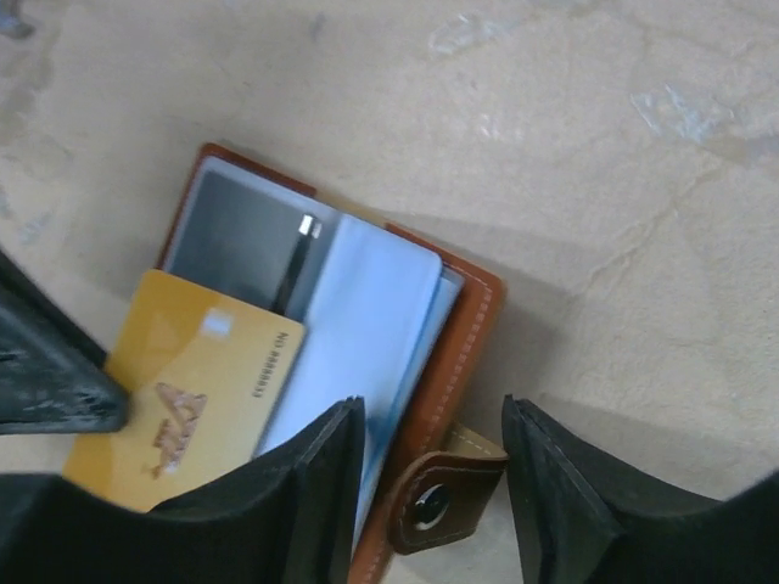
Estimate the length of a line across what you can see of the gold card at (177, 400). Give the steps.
Actual span ≈ 5.4 cm
Opposite edges: (105, 371), (260, 435)
Span in pixels = √((260 − 105)² + (435 − 371)²) = 168 px
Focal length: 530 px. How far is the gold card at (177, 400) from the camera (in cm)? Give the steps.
Depth = focal length × actual span / span in pixels = 530 × 5.4 / 168 = 17.0 cm
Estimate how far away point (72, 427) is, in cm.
15.9
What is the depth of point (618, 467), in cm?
8.8
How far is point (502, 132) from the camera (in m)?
0.173
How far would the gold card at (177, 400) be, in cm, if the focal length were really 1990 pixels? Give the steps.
Depth = focal length × actual span / span in pixels = 1990 × 5.4 / 168 = 64.0 cm
